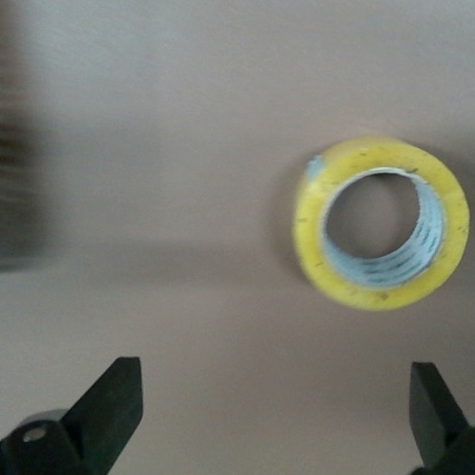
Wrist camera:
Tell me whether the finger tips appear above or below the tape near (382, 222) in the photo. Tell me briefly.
In the photo, the finger tips are below the tape near (382, 222).

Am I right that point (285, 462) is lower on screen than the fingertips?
Yes.

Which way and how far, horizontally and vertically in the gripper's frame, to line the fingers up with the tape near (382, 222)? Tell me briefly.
Shift 6.6 cm to the right and 4.1 cm up.

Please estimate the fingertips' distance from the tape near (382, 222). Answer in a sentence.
Measured at the fingertips, my distance to the tape near (382, 222) is 18.9 cm.

